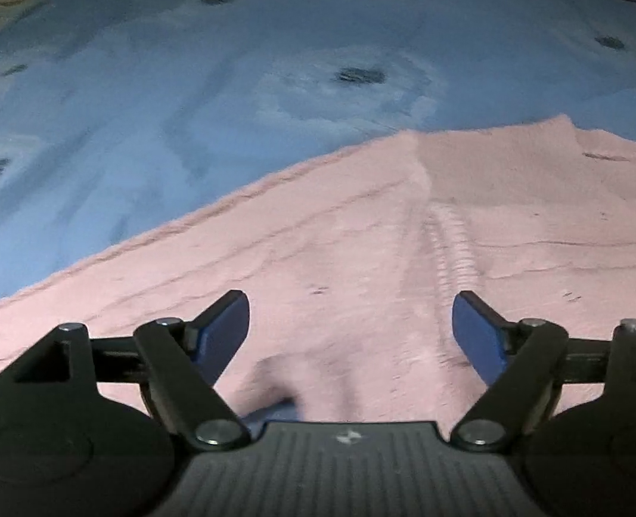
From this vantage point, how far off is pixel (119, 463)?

I'd estimate 2.2 inches.

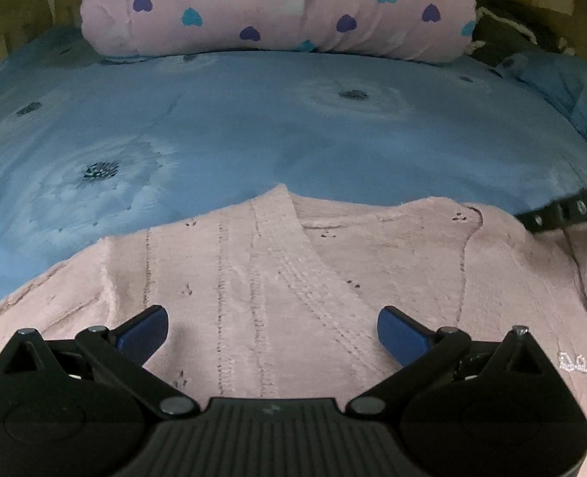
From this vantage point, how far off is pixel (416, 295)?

I'd estimate 7.4 inches.

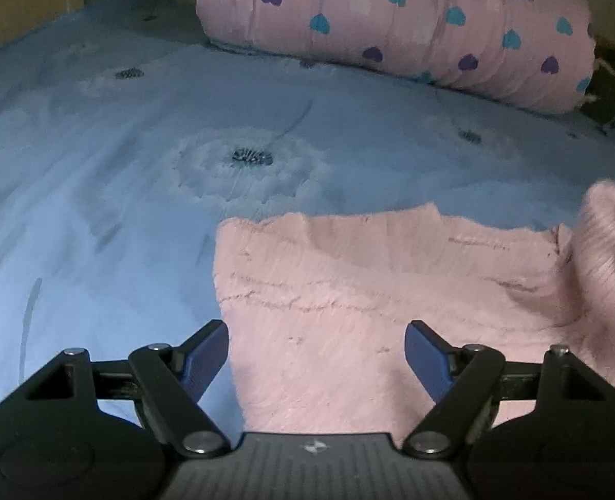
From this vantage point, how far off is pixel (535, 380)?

I'd estimate 3.5 inches.

